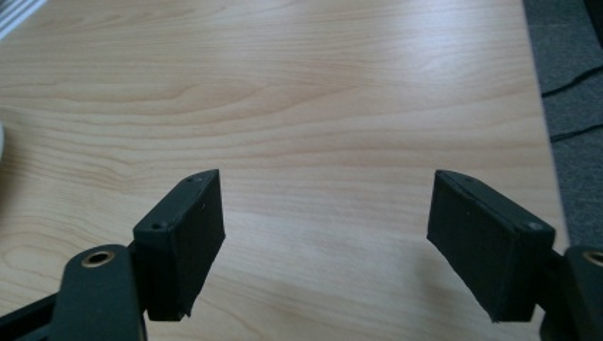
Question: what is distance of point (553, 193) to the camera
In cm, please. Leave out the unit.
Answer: 12.0

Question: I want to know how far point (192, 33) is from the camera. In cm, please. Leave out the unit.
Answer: 25.0

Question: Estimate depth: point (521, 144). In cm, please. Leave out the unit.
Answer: 13.5

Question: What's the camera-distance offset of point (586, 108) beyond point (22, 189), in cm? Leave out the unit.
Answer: 60.9

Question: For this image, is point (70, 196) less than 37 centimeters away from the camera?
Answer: Yep

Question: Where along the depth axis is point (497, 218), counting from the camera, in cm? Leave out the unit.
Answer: 6.9

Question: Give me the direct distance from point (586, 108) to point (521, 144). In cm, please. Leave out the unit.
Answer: 93.8

